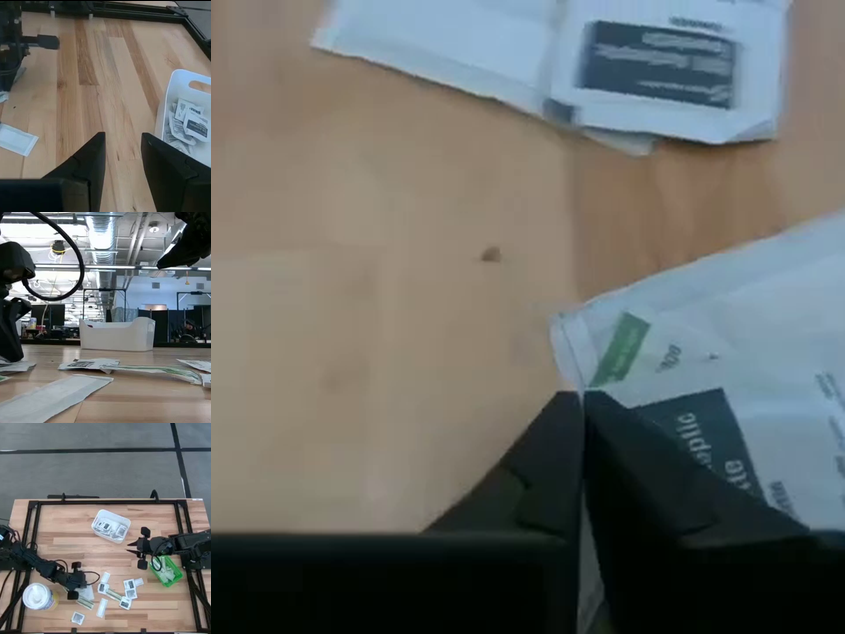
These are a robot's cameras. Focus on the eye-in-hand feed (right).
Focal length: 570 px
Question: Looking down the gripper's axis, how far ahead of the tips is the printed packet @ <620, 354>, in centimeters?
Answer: 0.9 cm more.

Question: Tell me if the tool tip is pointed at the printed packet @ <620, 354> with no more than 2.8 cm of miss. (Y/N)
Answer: Y.

